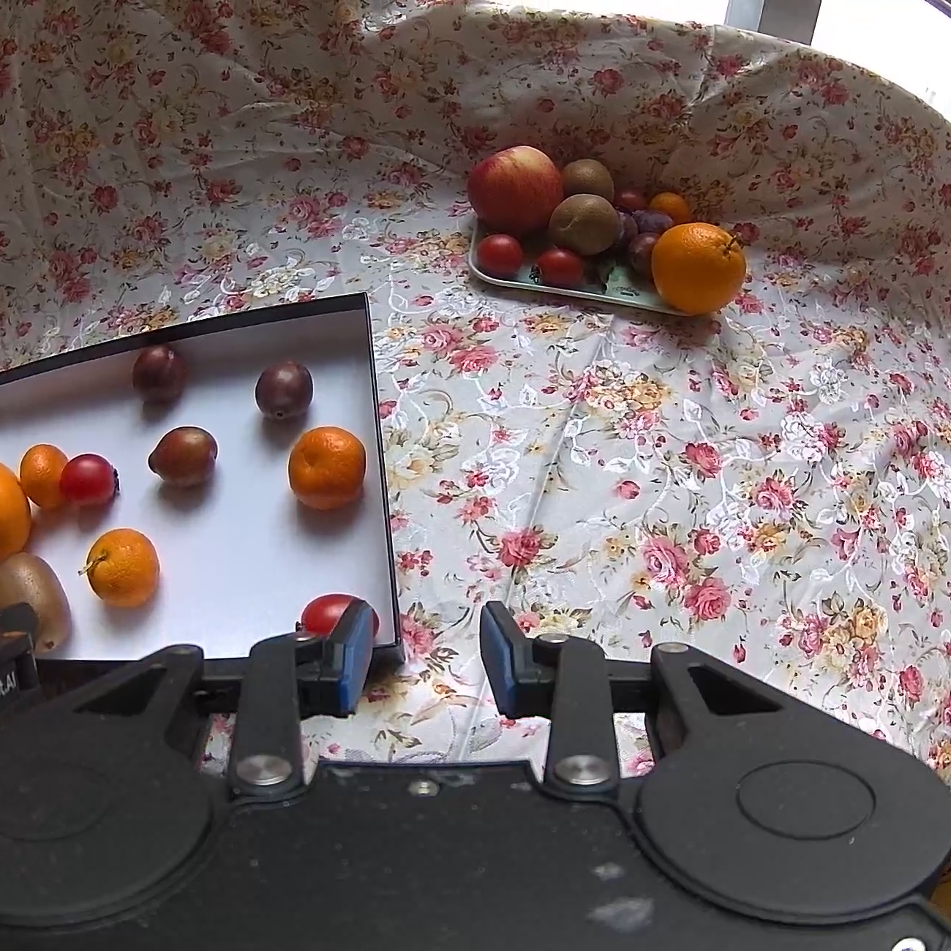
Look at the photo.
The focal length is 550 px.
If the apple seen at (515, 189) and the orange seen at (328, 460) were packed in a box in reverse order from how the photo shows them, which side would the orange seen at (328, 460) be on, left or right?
right

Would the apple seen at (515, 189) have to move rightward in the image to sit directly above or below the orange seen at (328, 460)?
no

